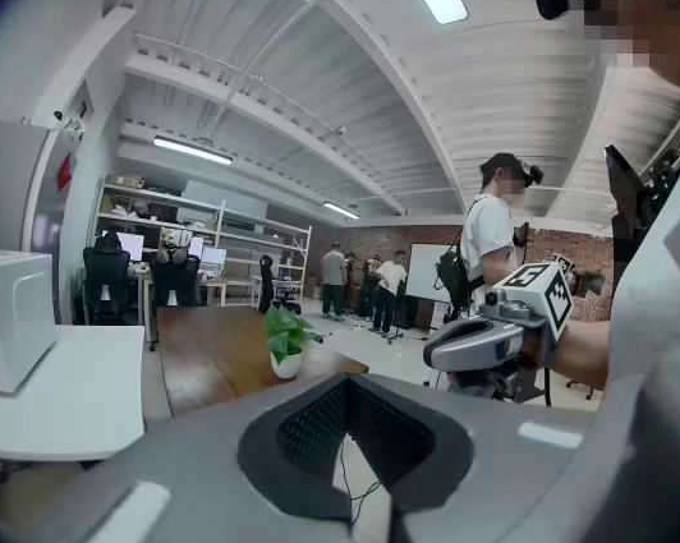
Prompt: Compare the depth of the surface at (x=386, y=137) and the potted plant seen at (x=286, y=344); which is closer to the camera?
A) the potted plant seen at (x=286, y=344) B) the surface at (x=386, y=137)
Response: A)

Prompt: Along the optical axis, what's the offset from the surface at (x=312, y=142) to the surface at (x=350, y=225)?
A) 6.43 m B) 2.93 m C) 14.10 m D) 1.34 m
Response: B)

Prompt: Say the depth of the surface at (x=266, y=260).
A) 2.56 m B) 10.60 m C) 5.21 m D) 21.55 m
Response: A)

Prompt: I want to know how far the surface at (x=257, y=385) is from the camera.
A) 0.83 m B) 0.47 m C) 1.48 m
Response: B)

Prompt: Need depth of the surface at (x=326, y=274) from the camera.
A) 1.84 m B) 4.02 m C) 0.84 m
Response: B)

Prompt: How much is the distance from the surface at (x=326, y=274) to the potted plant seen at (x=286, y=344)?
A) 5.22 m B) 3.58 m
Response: B)

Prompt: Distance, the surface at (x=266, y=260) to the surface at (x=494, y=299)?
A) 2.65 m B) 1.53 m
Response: A)

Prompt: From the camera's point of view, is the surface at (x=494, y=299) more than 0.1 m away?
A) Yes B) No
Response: A)

